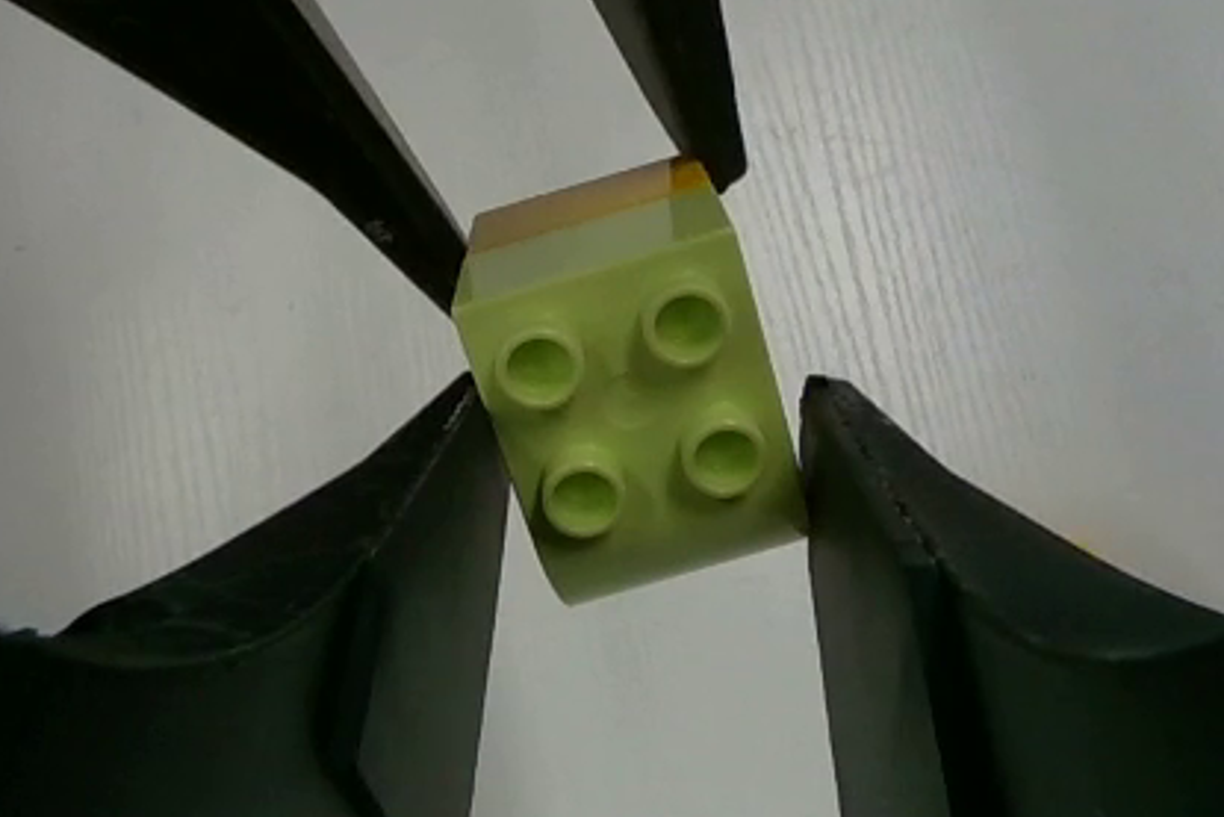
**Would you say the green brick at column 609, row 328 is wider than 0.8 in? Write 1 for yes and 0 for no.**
1

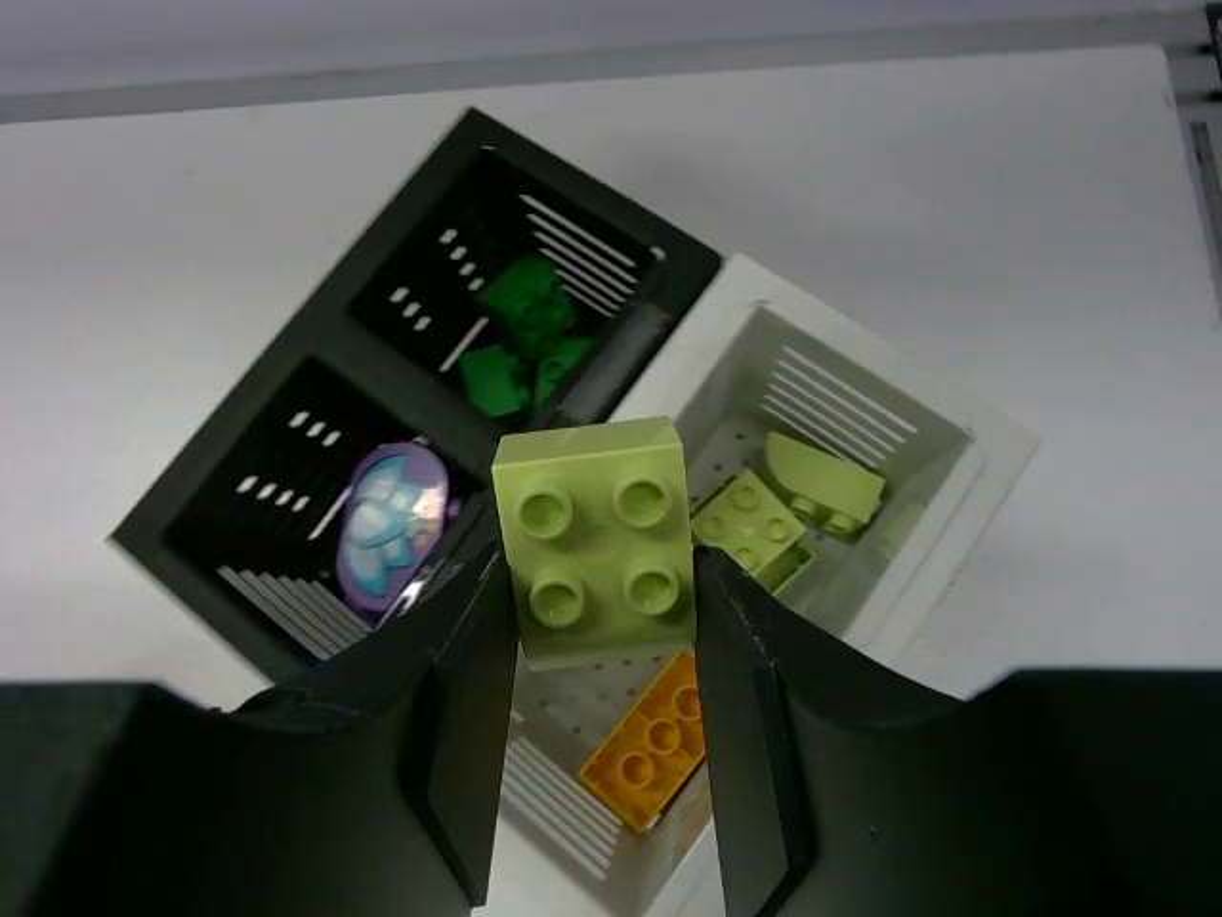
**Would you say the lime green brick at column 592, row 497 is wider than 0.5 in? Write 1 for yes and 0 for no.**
1

